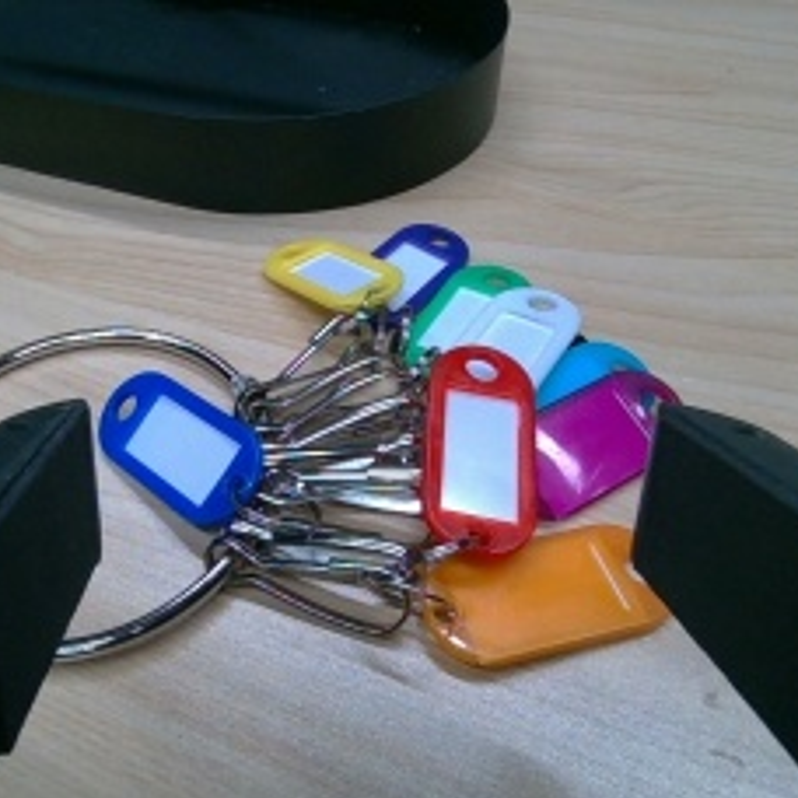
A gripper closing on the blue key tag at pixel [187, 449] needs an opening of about 2.1cm.
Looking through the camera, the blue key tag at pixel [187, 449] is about 15.2cm away.
